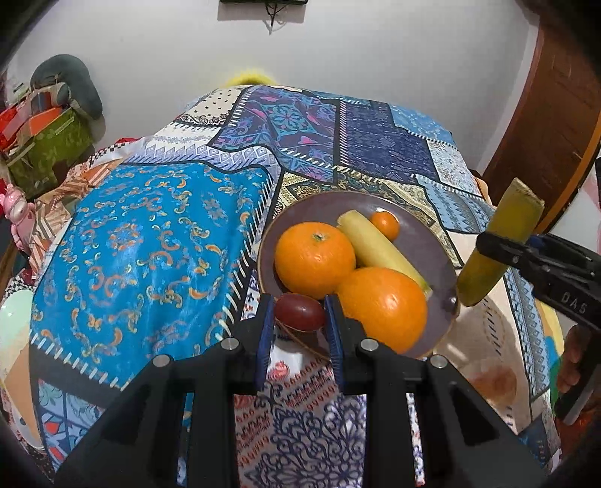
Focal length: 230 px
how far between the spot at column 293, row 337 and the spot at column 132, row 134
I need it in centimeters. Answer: ~143.5 centimeters
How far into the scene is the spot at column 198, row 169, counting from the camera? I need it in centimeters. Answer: ~23.4 centimeters
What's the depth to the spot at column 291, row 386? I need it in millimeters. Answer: ~142 millimeters
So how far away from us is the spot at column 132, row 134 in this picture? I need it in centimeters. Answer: ~95.6 centimeters
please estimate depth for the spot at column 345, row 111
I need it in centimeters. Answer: ~45.5 centimeters
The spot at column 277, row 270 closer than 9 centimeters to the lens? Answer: no
